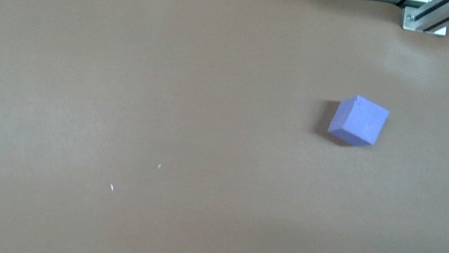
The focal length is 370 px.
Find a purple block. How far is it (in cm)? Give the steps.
Pixel: (357, 124)
Opposite edges: (337, 111), (380, 131)
Size in the image = √((380 - 337)² + (131 - 111)²) = 47 px
Real size ≈ 7.6 cm
Distance = focal length · real size / size in the image = 370 · 7.6 / 47 = 59.8 cm
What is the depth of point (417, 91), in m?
0.665
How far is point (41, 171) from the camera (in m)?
0.633
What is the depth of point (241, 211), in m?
0.647
